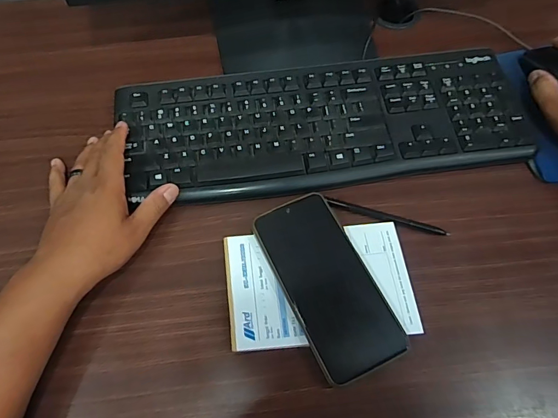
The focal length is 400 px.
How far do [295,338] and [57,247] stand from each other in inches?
8.55

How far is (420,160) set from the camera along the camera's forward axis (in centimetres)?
42.3

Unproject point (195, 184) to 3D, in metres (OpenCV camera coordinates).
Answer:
(-0.085, -0.025, 0.395)

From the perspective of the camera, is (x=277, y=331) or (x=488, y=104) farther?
(x=488, y=104)

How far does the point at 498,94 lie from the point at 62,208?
465 mm

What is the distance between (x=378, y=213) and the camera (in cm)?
40.8

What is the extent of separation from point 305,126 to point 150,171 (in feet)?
0.56

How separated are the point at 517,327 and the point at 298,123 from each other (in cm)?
28.2

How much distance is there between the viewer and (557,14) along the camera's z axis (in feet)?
1.98

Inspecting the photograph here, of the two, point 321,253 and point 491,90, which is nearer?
point 321,253

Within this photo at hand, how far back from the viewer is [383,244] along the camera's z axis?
392 mm

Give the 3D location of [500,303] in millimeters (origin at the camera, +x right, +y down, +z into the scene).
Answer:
(204, 88, 385)

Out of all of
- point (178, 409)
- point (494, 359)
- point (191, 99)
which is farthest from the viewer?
point (191, 99)

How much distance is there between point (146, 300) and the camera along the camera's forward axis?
0.36 meters

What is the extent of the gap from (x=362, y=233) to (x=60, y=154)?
1.087 feet

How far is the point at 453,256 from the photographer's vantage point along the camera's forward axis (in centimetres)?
39.7

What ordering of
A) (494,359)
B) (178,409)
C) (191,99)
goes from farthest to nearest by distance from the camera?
1. (191,99)
2. (494,359)
3. (178,409)

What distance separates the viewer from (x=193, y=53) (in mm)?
489

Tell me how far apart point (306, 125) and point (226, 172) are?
0.10 meters

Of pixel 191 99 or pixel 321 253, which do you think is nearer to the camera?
pixel 321 253

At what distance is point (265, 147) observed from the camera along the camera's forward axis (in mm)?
415

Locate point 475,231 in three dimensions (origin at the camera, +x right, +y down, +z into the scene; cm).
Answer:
(19.4, 2.2, 41.1)

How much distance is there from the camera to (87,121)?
1.450 ft
